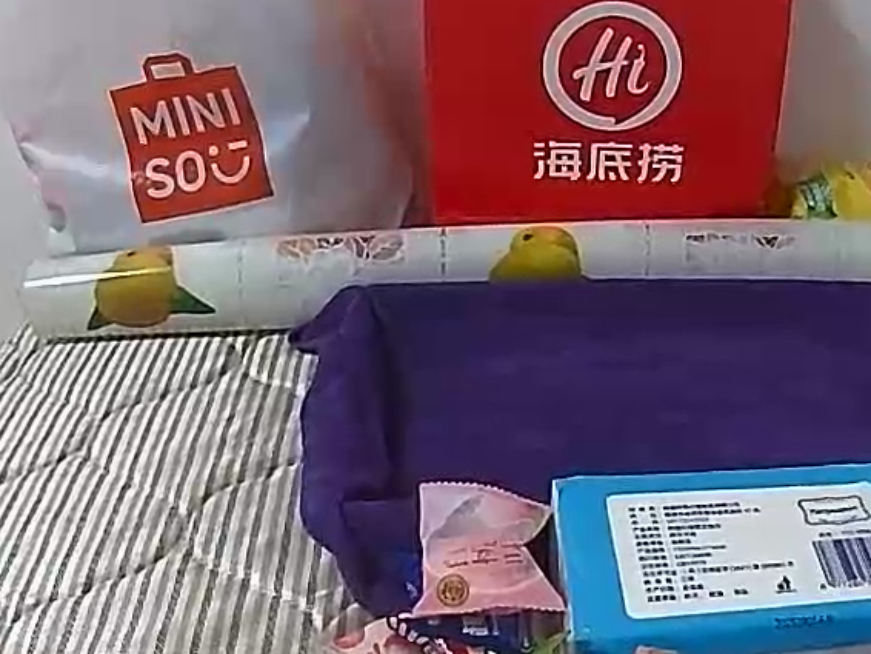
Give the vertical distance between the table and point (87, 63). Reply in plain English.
Point (87, 63) is 0.178 m above the table.
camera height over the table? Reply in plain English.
The lens's height over the table is 0.305 m.
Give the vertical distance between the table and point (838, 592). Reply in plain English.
Measured up from the table, point (838, 592) is at 0.059 m.
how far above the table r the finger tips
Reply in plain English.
To bring its tips level with the table, the hand must descend 0.202 m.
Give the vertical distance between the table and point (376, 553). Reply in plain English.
Point (376, 553) is 0.027 m above the table.
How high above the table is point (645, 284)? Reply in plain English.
Point (645, 284) is 0.036 m above the table.
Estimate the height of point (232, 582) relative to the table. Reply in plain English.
Point (232, 582) is 0.000 m above the table.
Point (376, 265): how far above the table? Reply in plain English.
Point (376, 265) is 0.051 m above the table.
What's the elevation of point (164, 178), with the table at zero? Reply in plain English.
Measured up from the table, point (164, 178) is at 0.101 m.
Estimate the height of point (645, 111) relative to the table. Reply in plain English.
Point (645, 111) is 0.127 m above the table.
